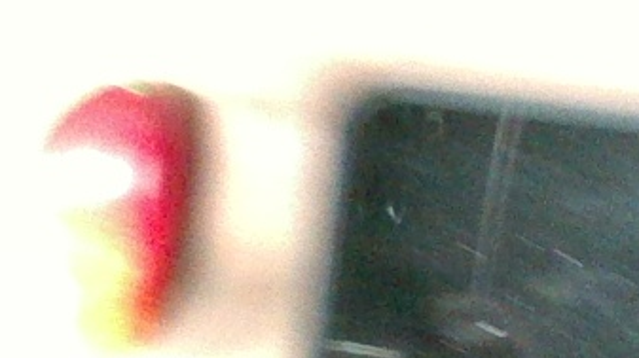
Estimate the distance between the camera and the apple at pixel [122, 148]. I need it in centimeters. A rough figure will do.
24 centimetres
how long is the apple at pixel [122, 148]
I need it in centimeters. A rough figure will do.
9 centimetres
